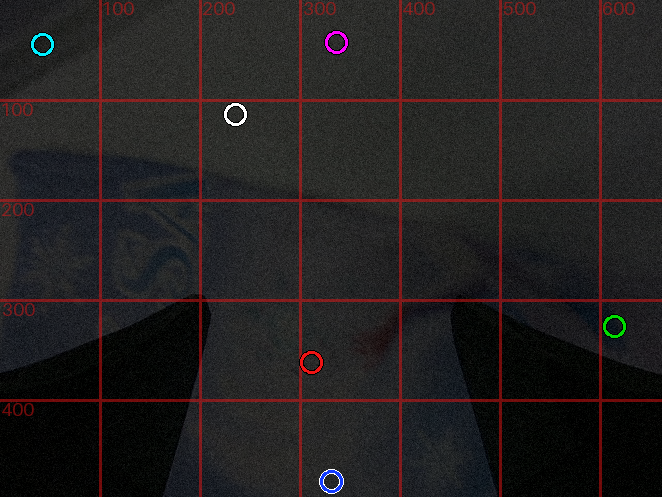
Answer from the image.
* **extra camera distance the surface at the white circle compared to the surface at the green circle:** 5.3 cm.
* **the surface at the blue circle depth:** 28.2 cm.
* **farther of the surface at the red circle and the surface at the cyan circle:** The surface at the cyan circle.
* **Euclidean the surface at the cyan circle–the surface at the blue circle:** 41.7 cm.
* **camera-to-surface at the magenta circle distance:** 27.9 cm.
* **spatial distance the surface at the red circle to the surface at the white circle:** 18.6 cm.
